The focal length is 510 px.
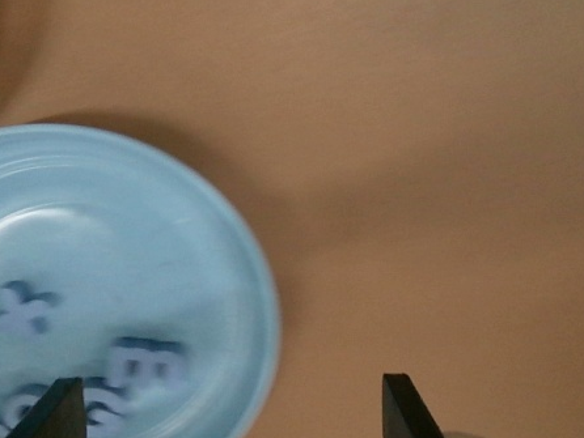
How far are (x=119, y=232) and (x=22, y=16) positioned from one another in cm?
10.5

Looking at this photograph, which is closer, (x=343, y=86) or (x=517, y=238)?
(x=343, y=86)

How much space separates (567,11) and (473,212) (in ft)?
0.357

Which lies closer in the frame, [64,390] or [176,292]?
[64,390]

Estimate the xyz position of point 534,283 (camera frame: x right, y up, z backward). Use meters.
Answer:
(0.135, -0.036, -0.290)

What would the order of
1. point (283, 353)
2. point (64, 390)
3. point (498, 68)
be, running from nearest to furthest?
point (64, 390) → point (498, 68) → point (283, 353)

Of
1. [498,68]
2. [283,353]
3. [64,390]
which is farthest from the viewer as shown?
[283,353]

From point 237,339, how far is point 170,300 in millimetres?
39

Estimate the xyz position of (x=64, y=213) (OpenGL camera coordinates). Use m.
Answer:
(-0.107, 0.002, -0.233)

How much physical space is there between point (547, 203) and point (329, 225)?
12.0cm

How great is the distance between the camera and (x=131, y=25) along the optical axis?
0.220 m

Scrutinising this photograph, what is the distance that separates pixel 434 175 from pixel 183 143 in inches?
5.01

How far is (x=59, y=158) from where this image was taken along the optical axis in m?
0.221

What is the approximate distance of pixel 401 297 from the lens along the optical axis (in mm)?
279

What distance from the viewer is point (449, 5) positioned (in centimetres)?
24.0

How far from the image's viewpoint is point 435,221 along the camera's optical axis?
0.270 m

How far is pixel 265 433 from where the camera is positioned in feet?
0.949

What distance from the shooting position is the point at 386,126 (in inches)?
9.90

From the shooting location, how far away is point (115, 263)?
0.801 ft

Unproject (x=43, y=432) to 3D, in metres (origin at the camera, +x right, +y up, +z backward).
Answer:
(-0.060, -0.052, -0.121)

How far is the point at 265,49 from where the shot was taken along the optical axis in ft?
0.761

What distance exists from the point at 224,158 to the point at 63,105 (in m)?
0.078

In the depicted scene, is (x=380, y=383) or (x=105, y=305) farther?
(x=380, y=383)
